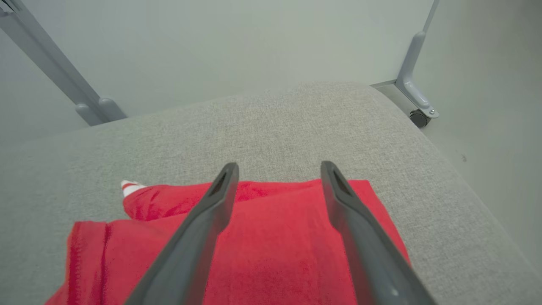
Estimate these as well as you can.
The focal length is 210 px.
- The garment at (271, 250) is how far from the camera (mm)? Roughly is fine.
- 119 millimetres
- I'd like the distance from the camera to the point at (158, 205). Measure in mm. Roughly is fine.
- 155 millimetres
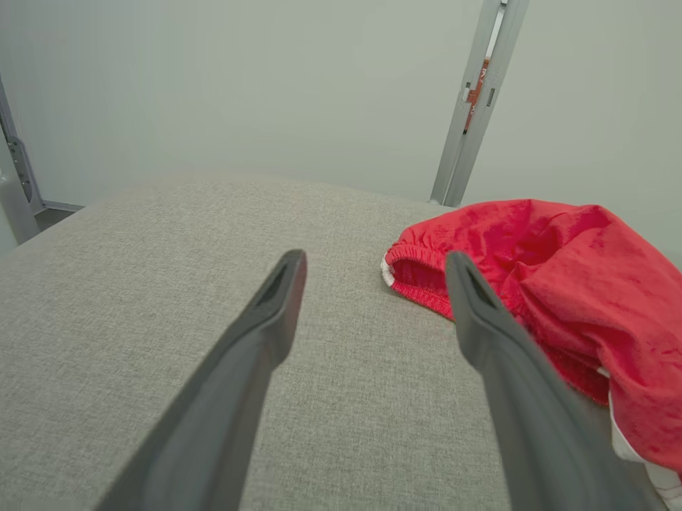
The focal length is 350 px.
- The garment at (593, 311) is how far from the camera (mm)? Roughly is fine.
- 205 millimetres
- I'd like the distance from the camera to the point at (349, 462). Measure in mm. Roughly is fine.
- 186 millimetres
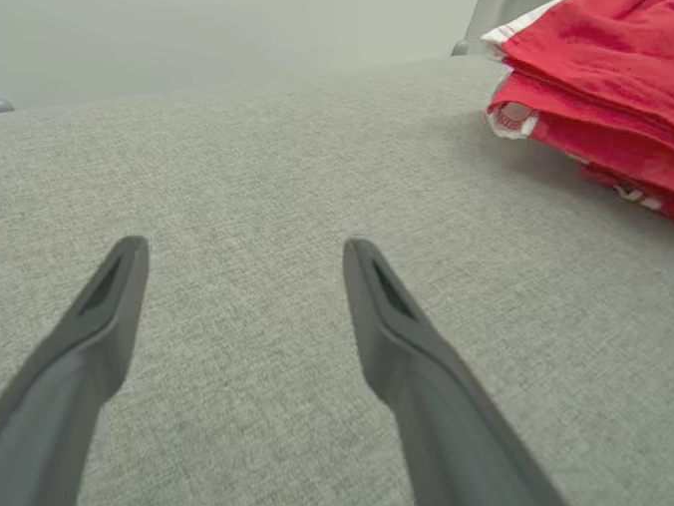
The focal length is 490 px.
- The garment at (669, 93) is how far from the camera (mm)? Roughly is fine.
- 279 millimetres
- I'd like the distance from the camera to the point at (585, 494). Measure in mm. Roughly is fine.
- 164 millimetres
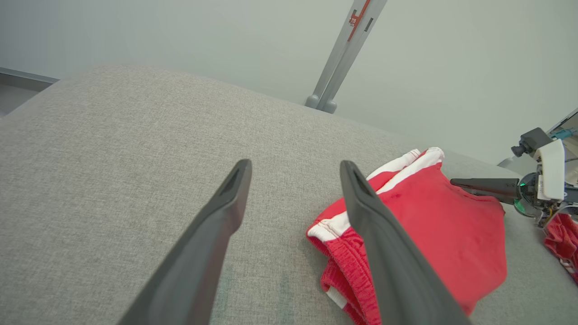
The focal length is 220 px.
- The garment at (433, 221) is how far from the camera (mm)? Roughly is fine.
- 264 millimetres
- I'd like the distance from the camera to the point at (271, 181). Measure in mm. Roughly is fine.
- 251 millimetres
